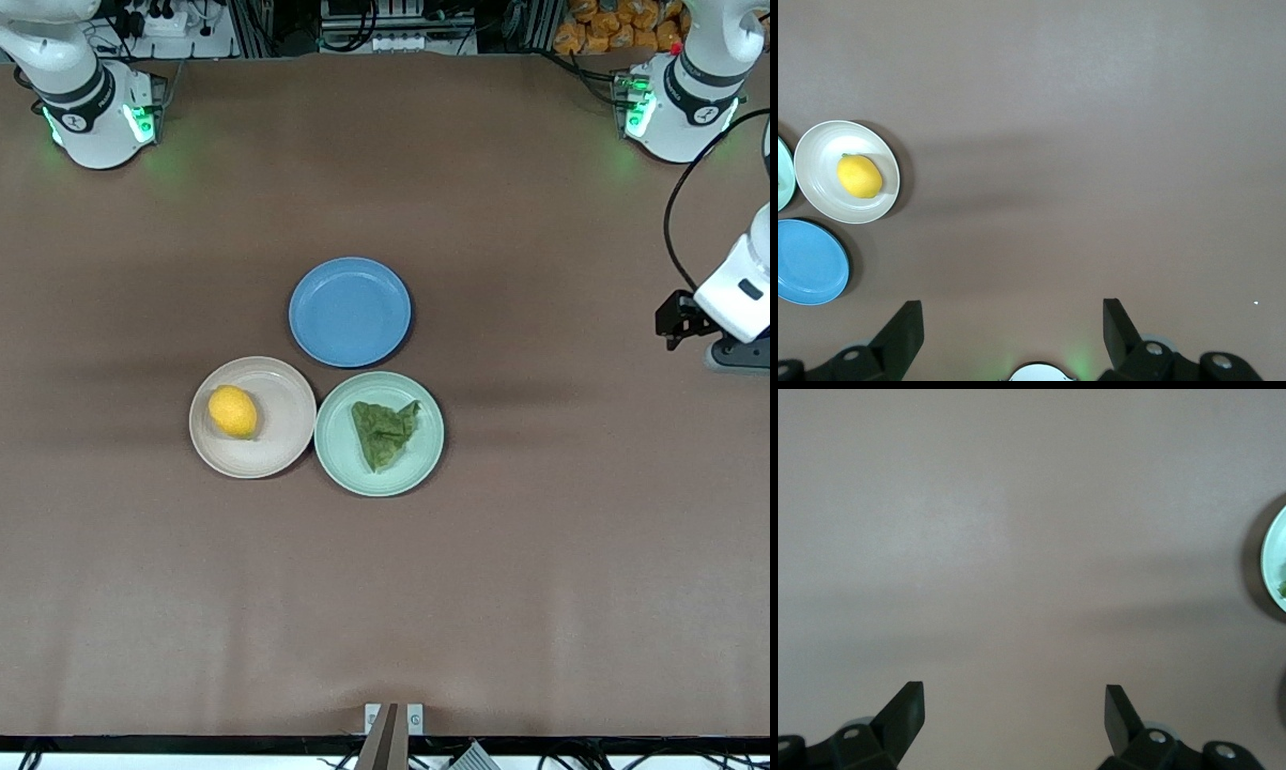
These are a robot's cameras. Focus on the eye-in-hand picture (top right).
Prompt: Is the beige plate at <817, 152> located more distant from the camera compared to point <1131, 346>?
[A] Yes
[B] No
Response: [A]

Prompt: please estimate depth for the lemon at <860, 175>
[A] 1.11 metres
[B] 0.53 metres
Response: [B]

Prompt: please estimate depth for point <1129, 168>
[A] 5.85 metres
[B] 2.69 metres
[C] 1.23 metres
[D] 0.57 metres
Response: [D]

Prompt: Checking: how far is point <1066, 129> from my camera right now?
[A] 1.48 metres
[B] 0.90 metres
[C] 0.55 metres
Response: [C]

